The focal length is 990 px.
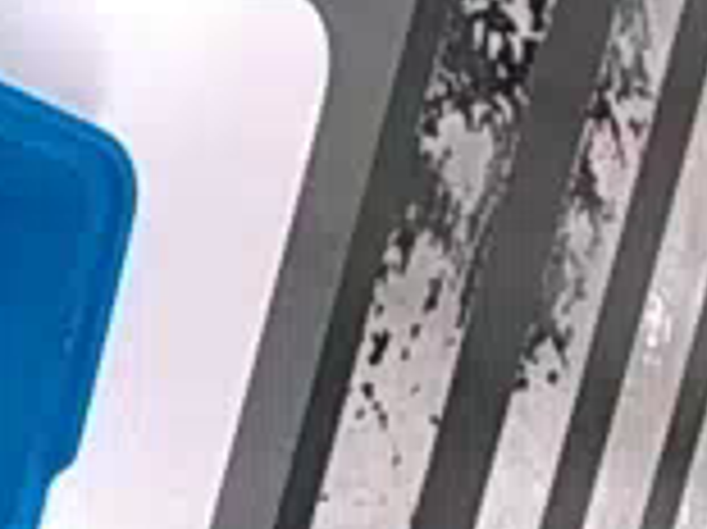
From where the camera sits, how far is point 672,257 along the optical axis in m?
3.324

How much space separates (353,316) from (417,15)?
0.586m

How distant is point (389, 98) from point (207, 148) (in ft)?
4.847

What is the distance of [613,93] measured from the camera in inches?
107.81

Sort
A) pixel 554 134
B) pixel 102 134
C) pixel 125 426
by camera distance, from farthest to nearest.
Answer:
pixel 554 134
pixel 125 426
pixel 102 134

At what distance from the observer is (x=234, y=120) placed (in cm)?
49.6

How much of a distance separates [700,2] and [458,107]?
52.33 inches

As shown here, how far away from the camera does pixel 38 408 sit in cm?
33.5

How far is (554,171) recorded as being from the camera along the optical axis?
2.544 metres

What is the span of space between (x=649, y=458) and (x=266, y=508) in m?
2.079

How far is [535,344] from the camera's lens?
8.684 feet

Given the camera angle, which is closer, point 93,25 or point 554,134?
point 93,25

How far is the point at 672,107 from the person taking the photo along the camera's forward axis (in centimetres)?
310.5

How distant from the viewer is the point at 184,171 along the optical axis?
1.551 feet

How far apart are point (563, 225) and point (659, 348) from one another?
0.946 m

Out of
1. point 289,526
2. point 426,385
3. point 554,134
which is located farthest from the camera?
point 554,134

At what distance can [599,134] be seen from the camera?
2.717 m

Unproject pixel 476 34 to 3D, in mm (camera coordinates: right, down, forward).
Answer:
(242, -473, 2145)

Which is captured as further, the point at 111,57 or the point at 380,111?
the point at 380,111

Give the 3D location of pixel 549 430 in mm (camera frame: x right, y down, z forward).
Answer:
(527, 464, 2821)

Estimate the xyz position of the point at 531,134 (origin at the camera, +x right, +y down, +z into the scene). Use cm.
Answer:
(39.7, -29.7, 241.1)

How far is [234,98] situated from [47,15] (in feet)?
0.388

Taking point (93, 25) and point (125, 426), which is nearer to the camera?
point (93, 25)
